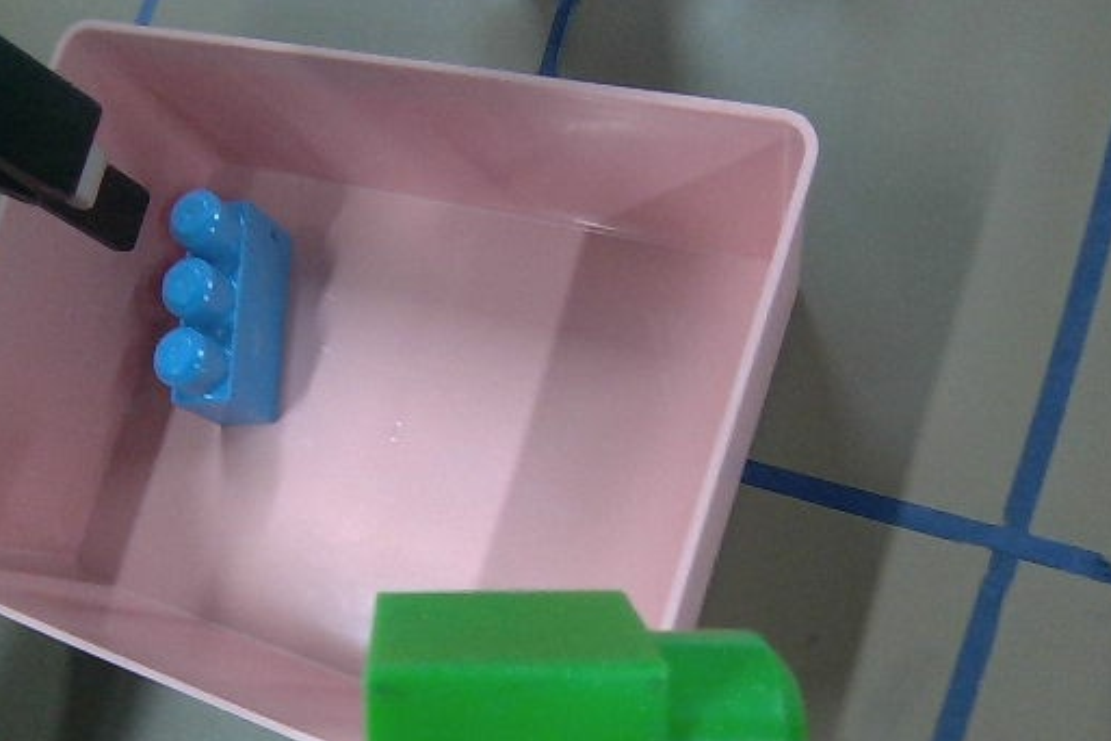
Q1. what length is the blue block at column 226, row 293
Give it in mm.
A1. 98

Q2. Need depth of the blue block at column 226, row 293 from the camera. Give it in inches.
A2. 17.6

